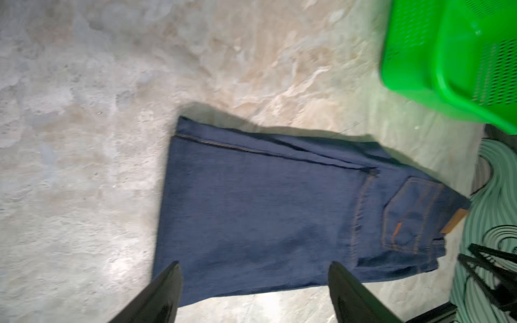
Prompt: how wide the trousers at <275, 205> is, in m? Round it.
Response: 0.23m

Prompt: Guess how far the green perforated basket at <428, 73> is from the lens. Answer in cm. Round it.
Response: 25cm

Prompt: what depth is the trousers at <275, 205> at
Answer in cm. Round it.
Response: 26cm

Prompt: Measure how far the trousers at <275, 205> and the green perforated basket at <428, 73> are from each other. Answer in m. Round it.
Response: 0.27m

